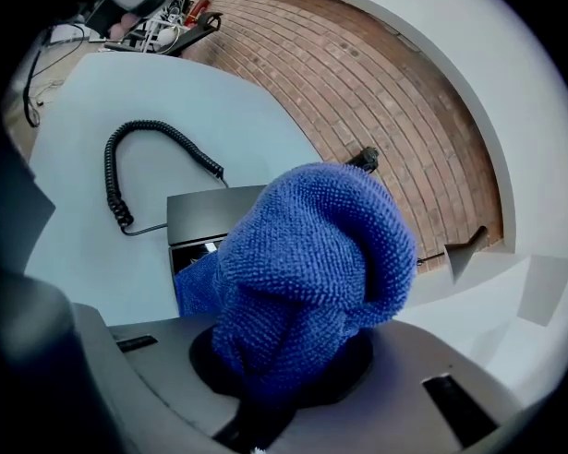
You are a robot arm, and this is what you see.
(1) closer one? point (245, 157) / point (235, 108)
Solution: point (245, 157)
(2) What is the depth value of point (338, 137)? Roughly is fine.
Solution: about 0.52 metres
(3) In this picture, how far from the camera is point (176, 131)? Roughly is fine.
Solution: about 0.14 metres
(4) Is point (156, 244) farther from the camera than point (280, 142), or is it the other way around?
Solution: point (280, 142)
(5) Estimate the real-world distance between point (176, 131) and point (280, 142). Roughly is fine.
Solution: about 0.28 metres
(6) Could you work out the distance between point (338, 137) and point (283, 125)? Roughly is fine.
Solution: about 0.25 metres
